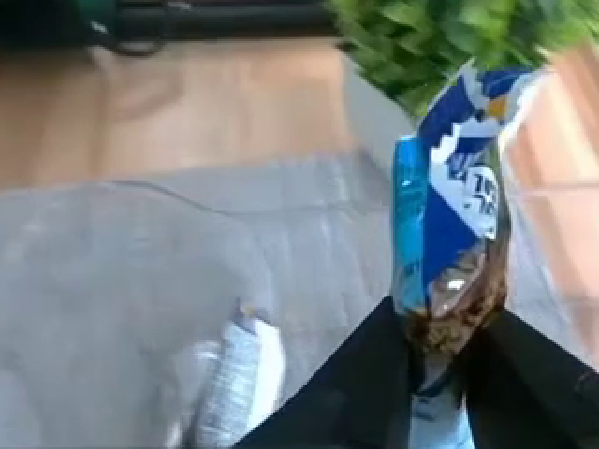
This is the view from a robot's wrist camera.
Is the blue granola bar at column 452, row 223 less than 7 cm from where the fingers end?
Yes

